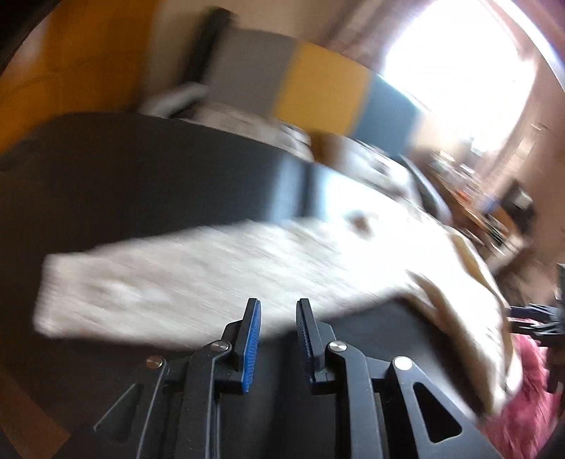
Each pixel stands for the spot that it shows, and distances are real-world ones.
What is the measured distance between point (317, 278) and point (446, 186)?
56.21 inches

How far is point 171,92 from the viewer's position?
603 millimetres

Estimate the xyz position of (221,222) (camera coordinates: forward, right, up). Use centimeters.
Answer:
(25.7, -6.9, 2.9)

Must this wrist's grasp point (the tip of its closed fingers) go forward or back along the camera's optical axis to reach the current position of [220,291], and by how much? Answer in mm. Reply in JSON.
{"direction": "forward", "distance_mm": 51}

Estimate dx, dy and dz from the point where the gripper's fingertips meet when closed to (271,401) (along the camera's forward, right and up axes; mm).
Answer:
(7, -5, -86)

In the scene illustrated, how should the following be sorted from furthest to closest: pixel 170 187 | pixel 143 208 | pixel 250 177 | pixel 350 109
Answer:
pixel 350 109 > pixel 250 177 > pixel 170 187 > pixel 143 208

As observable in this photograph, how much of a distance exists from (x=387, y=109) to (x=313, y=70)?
43.3 centimetres

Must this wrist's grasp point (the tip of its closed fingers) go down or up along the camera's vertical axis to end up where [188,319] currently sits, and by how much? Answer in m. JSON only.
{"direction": "down", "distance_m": 0.024}

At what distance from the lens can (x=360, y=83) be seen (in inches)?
31.26

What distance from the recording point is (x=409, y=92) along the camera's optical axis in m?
0.975

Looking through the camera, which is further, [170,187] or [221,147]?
[221,147]

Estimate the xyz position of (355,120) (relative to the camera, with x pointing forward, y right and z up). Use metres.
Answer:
(0.919, 0.391, 0.637)

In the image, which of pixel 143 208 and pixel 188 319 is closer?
pixel 188 319

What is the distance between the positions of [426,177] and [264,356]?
66.69 inches

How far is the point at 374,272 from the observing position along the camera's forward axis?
26.4cm

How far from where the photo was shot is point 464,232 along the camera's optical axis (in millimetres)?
1100

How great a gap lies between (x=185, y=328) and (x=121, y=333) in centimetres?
5.7

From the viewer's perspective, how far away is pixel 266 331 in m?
0.177

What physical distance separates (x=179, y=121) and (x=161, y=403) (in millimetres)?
534

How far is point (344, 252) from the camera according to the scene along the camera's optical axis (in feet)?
0.869

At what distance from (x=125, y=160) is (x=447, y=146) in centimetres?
192.7

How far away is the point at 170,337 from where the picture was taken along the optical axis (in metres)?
0.146

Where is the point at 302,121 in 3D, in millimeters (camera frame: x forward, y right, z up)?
(930, 118, 609)

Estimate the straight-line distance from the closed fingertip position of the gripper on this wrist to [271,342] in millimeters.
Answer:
63

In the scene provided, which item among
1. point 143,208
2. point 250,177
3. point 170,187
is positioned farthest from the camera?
point 250,177

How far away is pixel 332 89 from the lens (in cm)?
82.2

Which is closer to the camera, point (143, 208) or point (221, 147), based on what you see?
point (143, 208)
